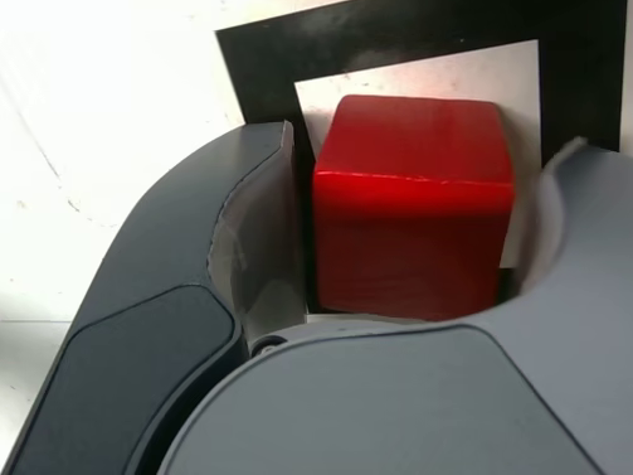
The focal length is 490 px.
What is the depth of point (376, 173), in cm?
10.1
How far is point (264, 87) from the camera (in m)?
0.14
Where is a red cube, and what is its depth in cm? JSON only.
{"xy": [412, 199], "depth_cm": 10.0}
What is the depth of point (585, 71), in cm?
11.7
